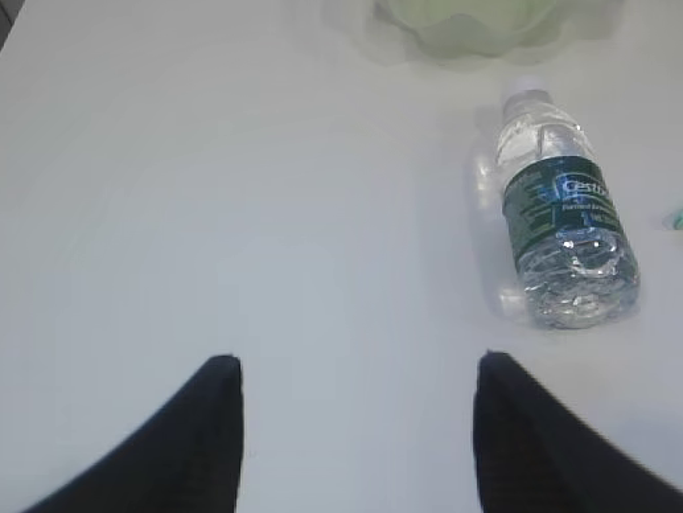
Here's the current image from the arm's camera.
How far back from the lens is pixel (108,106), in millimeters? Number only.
524
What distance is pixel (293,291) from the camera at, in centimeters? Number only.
40.5
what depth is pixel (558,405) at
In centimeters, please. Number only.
10.0
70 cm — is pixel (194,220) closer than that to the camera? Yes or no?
yes
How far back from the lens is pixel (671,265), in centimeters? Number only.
39.3
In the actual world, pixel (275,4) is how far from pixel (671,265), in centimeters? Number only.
40.3
